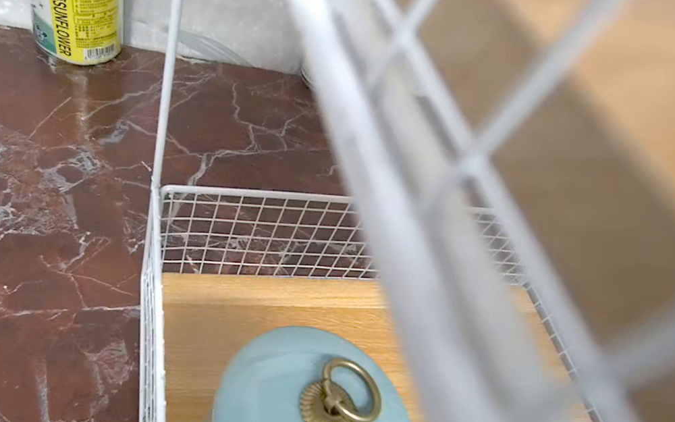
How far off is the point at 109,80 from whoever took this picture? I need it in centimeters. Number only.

40.0

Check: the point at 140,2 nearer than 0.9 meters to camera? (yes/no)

Yes.

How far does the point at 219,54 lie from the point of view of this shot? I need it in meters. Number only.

0.503

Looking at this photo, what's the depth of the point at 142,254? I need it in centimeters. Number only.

29.7

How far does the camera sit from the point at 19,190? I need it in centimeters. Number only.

28.9

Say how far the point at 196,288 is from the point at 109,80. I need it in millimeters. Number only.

225

